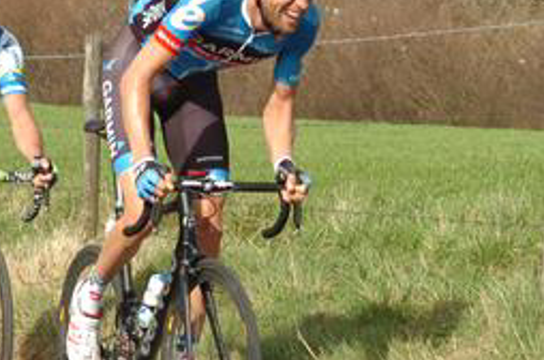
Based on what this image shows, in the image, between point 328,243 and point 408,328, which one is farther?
point 328,243

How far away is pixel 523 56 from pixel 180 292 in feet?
93.1

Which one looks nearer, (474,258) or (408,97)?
(474,258)

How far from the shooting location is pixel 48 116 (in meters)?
37.0

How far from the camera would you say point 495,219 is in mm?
10967

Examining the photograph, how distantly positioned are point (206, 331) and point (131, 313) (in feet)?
1.88

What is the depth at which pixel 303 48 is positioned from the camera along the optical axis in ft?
25.2

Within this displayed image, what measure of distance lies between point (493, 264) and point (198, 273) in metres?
2.97

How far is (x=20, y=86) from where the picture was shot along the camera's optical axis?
926 centimetres

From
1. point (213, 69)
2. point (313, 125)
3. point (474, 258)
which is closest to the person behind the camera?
point (213, 69)

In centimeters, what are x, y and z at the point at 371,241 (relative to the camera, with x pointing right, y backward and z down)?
(59, -1105, 36)

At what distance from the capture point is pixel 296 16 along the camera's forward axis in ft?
23.8

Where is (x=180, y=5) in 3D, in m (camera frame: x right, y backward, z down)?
(-0.36, -7.35, -0.69)

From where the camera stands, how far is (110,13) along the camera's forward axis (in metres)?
51.1

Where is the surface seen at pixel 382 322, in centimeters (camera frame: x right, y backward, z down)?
(53, -881, 68)

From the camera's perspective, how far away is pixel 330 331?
28.7 feet

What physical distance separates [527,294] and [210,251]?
5.22ft

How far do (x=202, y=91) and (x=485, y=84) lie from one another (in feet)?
95.2

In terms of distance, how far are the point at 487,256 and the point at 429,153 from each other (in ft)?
48.6

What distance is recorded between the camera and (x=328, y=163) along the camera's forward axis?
22402mm

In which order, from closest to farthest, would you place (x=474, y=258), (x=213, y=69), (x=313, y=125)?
(x=213, y=69), (x=474, y=258), (x=313, y=125)

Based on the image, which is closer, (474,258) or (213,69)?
(213,69)

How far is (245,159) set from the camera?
2362 cm
